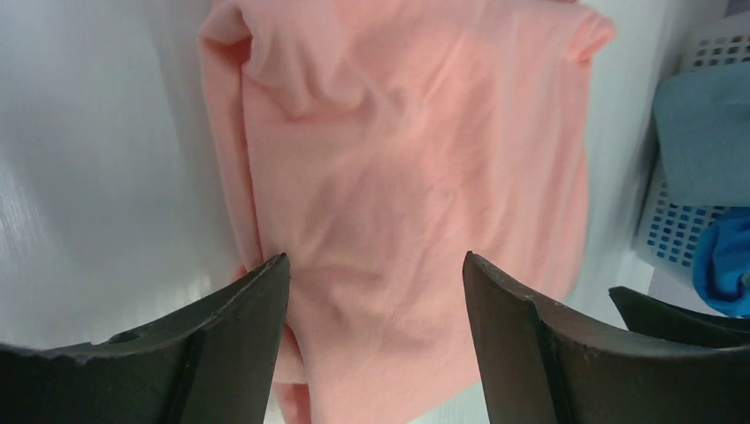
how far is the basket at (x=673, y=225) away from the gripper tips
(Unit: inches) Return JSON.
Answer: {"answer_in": 17.5}
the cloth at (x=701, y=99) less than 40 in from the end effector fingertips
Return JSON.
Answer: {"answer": true}
